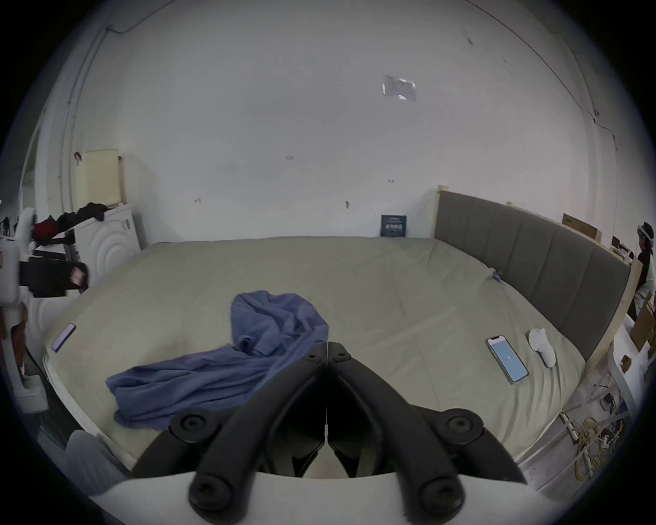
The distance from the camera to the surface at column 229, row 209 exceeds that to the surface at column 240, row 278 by 41.4 centimetres.
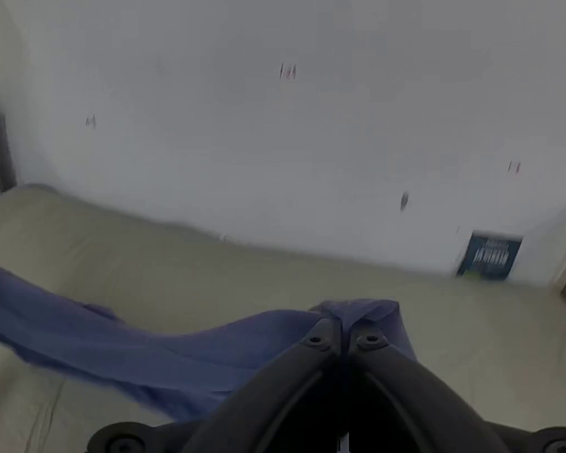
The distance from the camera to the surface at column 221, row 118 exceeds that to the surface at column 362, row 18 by 21.1 centimetres.
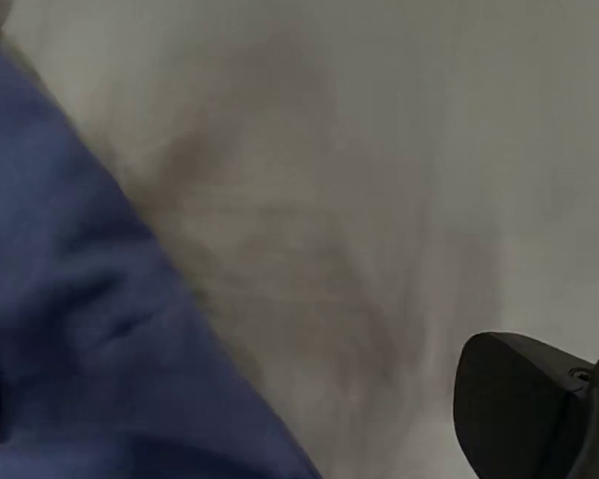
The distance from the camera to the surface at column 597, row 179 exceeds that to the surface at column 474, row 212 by 4.2 centimetres.
